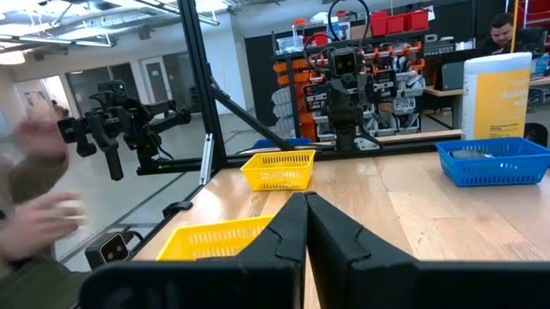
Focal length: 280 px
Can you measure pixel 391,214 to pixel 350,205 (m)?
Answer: 0.074
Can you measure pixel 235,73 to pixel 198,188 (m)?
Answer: 3.725
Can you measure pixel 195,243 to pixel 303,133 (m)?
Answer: 2.453
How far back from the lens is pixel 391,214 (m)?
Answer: 0.457
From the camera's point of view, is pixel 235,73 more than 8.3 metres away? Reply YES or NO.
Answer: NO
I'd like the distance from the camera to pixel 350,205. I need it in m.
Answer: 0.505
